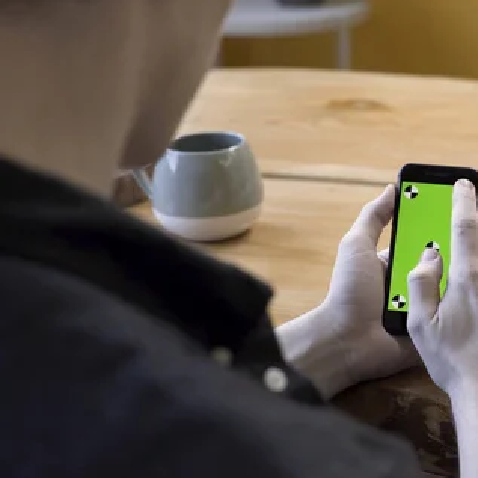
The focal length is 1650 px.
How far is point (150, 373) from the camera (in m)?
0.81
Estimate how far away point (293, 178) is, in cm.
153.4
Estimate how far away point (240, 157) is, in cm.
139.4
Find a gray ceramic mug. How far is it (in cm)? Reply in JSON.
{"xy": [205, 187], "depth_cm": 138.2}
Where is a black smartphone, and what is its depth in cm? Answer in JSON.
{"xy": [419, 231], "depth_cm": 125.0}
